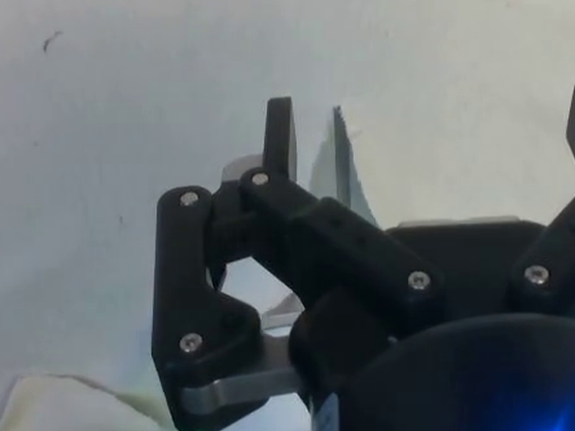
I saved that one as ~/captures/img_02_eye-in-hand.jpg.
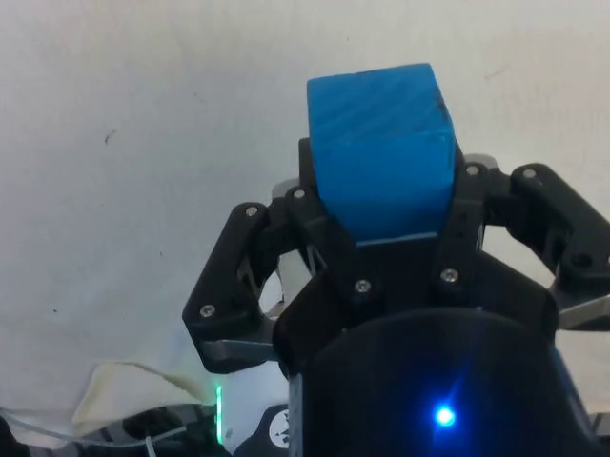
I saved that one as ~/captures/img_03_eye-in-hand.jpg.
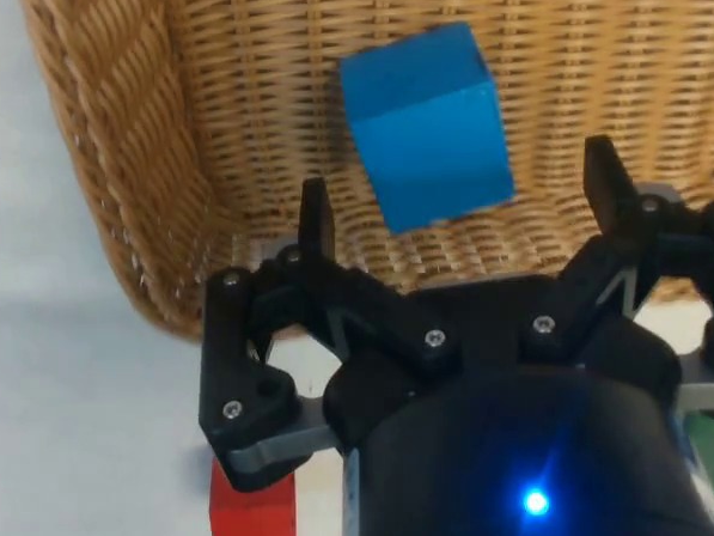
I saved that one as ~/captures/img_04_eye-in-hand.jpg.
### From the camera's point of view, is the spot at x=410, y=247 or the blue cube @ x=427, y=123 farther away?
spot at x=410, y=247

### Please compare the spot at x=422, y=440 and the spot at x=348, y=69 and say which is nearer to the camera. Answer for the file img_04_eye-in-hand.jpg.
spot at x=422, y=440

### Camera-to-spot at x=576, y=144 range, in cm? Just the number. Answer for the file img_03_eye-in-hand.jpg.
48.9

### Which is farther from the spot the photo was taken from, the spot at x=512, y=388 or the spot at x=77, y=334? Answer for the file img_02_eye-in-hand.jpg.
spot at x=77, y=334

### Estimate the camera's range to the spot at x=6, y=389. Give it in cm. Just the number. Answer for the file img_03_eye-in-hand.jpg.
65.0

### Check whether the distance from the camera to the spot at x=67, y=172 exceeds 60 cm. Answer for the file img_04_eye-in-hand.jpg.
nope

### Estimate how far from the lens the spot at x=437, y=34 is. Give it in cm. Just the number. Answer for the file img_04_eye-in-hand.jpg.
27.0

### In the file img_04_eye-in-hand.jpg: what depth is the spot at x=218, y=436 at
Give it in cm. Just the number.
14.1

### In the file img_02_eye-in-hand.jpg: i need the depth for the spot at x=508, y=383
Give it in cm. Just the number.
11.1

